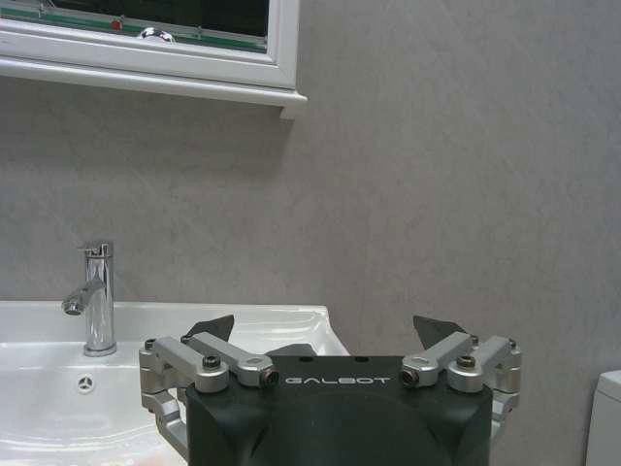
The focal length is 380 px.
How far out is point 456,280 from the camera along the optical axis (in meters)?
0.80

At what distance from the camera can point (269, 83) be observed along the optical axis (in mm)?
596

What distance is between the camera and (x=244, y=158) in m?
0.71

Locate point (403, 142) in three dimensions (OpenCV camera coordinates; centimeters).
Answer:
(19.8, -18.8, 75.7)

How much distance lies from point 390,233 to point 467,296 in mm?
225

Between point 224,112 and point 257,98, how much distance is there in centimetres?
11.9

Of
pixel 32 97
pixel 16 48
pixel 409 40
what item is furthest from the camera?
pixel 409 40

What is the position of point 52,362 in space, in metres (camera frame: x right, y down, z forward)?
(-0.394, 0.199, 0.590)

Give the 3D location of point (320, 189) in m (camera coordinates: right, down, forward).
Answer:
(0.032, -0.089, 0.737)

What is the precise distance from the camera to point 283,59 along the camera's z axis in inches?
23.38

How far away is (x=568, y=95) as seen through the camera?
2.666 feet

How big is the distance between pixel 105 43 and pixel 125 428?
1.886ft

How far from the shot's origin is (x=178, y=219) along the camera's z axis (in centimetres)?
69.5

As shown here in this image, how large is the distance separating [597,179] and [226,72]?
2.724 feet

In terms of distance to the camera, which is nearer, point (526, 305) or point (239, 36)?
point (239, 36)

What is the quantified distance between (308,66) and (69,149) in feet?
1.48

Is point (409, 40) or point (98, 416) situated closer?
point (98, 416)

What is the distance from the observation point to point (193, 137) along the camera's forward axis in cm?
68.7

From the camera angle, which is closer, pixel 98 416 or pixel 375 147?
pixel 98 416

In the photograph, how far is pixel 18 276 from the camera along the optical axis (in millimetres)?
656

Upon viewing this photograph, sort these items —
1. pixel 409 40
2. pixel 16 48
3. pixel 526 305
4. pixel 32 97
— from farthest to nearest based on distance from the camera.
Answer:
pixel 526 305
pixel 409 40
pixel 32 97
pixel 16 48

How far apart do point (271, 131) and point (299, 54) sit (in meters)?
0.15

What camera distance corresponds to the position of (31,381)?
561 millimetres
